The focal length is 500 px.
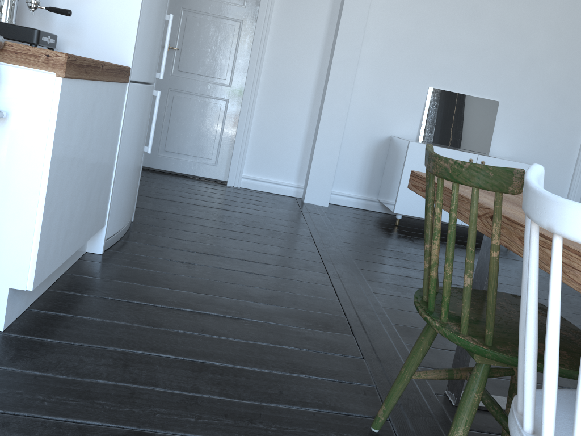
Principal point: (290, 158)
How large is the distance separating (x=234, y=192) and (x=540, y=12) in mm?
3271

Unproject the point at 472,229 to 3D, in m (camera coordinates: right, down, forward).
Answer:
(0.38, 0.15, 1.04)

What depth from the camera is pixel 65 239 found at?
5.82 feet

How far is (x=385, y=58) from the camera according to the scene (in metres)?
4.57

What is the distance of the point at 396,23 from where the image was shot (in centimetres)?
454

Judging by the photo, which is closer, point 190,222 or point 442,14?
point 190,222

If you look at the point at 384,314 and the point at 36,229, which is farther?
the point at 384,314

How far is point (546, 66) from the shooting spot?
4.70m

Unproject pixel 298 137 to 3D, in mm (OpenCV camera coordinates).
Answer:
(76, -196, 4604)

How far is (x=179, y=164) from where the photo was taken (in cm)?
461

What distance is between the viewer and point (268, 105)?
14.9ft

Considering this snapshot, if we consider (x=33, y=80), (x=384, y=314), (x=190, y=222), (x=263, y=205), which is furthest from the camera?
(x=263, y=205)

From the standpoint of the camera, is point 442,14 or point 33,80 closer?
point 33,80

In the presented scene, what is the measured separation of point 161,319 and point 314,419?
0.69 meters

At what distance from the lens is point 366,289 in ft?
8.40

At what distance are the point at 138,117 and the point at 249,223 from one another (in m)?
1.23

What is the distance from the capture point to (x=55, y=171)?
1558 millimetres

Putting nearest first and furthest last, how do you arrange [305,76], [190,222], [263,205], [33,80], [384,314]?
[33,80]
[384,314]
[190,222]
[263,205]
[305,76]

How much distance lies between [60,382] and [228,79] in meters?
3.46

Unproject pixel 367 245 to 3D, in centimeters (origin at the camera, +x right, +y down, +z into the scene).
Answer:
(53, 60, 344)

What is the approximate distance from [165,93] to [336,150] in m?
1.63

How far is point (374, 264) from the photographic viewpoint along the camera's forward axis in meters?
3.02

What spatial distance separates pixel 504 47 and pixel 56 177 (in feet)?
13.9
